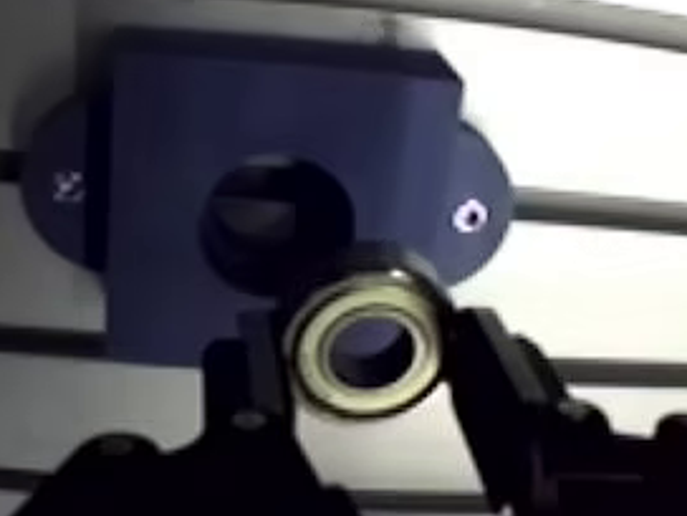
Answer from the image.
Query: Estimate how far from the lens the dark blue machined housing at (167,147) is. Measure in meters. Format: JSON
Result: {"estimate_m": 0.204}
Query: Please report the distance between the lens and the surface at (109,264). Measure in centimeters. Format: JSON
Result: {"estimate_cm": 21.4}
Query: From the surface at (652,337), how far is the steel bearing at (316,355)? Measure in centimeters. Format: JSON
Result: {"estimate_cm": 13.6}
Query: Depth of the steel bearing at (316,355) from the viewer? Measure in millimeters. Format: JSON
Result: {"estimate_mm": 175}
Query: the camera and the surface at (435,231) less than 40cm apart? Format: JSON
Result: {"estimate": true}
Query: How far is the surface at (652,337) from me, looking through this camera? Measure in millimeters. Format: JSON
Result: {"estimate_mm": 272}
